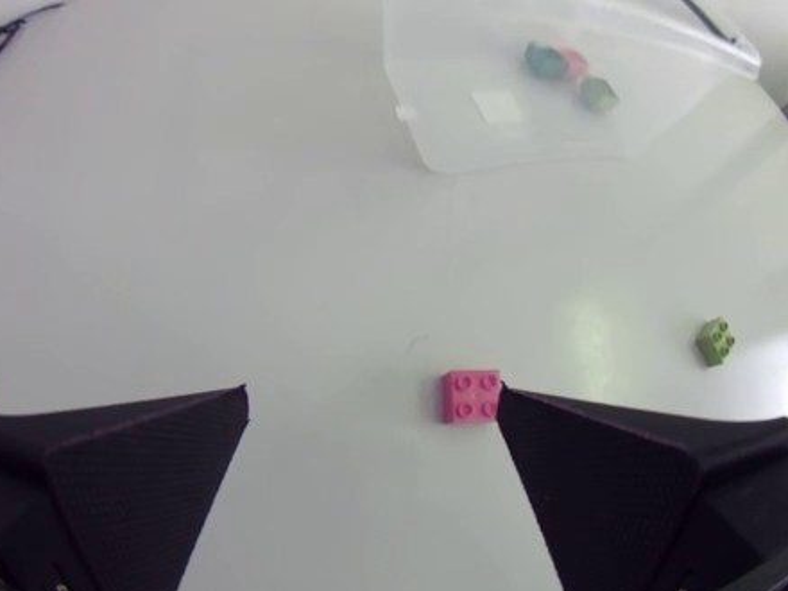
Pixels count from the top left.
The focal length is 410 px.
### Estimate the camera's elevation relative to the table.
249 millimeters

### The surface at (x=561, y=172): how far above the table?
0 millimeters

